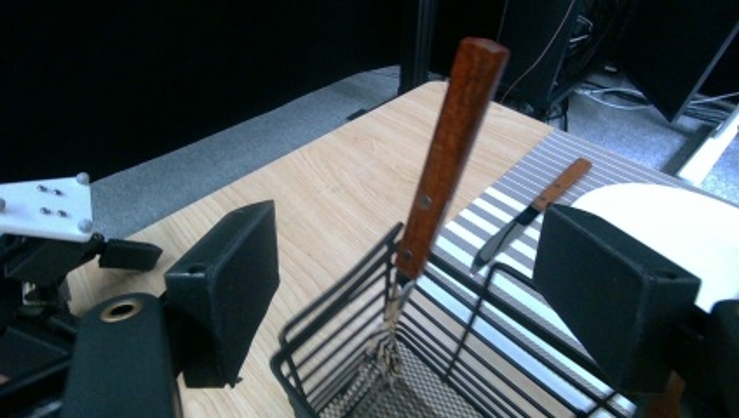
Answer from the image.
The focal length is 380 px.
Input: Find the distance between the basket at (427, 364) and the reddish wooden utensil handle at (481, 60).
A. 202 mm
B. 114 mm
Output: A
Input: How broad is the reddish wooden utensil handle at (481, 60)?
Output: 14 mm
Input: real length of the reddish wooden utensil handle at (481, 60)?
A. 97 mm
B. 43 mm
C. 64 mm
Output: A
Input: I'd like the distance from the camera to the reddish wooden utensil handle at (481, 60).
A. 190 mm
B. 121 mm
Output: B
